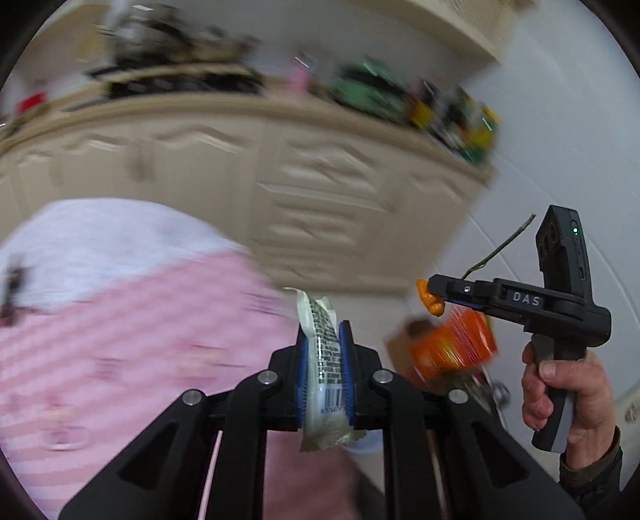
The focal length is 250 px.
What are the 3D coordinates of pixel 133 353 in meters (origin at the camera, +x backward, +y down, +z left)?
(-0.144, 0.068, 0.149)

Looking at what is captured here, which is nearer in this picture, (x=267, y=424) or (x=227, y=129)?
(x=267, y=424)

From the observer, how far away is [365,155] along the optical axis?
26.47 inches

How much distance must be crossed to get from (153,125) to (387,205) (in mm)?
795

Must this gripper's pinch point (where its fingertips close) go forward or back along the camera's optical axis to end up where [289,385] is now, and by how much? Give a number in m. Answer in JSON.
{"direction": "back", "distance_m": 0.054}

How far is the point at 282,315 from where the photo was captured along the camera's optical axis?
0.697ft

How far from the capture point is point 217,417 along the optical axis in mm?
62

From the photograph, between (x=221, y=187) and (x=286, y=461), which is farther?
(x=221, y=187)

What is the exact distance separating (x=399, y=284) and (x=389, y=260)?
0.676ft

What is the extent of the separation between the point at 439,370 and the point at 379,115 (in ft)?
3.168

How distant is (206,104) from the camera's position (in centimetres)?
48.3

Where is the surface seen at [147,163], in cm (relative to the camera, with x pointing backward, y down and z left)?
(-55.4, -31.5, 52.7)

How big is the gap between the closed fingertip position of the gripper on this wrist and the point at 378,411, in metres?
0.068

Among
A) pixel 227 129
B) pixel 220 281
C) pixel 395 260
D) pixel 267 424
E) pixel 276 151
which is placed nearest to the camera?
pixel 267 424

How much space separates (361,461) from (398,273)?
83.3 centimetres

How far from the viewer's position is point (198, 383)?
5.87 inches

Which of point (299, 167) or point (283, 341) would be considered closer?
point (283, 341)

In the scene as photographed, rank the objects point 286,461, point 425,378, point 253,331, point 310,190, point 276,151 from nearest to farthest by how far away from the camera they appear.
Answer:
point 286,461 → point 253,331 → point 276,151 → point 310,190 → point 425,378

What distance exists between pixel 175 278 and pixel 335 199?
646 millimetres

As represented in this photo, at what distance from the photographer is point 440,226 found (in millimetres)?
925

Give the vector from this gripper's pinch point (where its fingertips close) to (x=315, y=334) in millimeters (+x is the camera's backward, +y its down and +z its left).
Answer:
(24, -5, 3)

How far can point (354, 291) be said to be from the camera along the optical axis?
3.905 ft

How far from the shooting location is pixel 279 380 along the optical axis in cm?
7.5

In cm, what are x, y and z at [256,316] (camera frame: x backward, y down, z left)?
(-20.4, 4.2, 5.6)

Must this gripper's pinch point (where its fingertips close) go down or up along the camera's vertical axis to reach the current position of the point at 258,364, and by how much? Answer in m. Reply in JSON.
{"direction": "down", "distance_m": 0.040}

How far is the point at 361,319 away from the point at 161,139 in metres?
1.085

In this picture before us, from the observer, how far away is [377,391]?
73 millimetres
